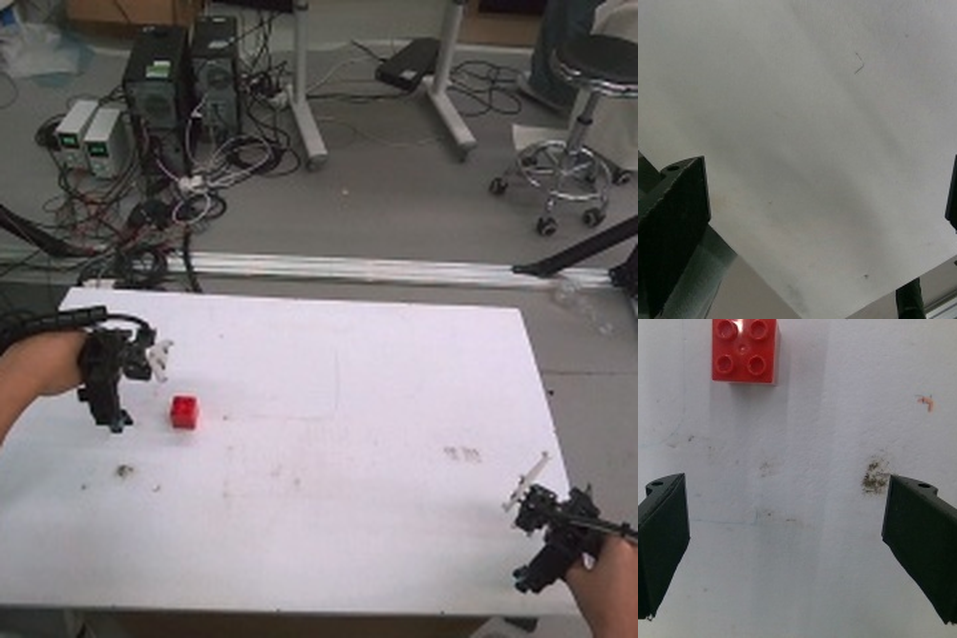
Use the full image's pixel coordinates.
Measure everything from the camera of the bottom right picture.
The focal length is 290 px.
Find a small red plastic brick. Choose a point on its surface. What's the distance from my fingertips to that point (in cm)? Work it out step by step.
Where the fingertips would meet: pixel (782, 497), depth ≈ 11.4 cm
Small red plastic brick: pixel (744, 351), depth ≈ 14.1 cm
Forward = object depth − fingertip depth = 14.1 − 11.4 = 2.7 cm
Right of the fingertips ≈ -1.6 cm
Down from the fingertips ≈ -7.0 cm
Straight-line distance = √(forward² + right² + down²) = √(2.7² + (-1.6)² + (-7.0)²) = 7.7 cm
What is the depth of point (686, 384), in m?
0.188
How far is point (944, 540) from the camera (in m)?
0.075
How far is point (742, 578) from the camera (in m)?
0.221
